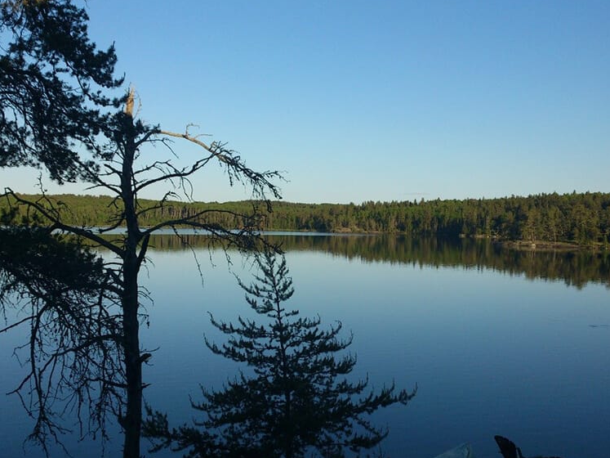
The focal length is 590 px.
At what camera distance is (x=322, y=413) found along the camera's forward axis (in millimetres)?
11867

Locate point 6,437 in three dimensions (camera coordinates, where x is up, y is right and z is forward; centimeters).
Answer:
(-546, -782, 1590)

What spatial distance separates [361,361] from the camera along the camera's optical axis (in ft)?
74.0

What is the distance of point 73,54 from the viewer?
690 centimetres

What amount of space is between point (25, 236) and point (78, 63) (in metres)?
2.15

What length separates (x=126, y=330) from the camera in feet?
24.0

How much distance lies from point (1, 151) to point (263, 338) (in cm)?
775

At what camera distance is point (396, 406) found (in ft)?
60.0

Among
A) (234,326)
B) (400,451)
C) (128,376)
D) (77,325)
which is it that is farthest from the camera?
(234,326)

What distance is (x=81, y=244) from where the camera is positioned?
7.66 m

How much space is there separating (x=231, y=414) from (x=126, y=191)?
6.21 m

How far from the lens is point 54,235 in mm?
7473

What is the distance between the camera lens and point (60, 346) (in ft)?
19.4

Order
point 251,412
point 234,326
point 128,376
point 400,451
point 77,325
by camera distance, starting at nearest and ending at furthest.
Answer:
point 77,325, point 128,376, point 251,412, point 400,451, point 234,326

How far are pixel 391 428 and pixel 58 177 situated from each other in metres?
12.4

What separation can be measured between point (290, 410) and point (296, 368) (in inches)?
33.6

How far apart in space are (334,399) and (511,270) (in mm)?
54915

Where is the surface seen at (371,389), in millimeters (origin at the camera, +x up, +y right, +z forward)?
(-5138, 2124, 18730)

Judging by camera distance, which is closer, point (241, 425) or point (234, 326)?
point (241, 425)

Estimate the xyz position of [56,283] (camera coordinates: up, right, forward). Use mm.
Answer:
(-580, -2641, 6443)

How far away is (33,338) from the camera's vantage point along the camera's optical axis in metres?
6.10

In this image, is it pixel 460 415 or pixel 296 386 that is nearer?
pixel 296 386
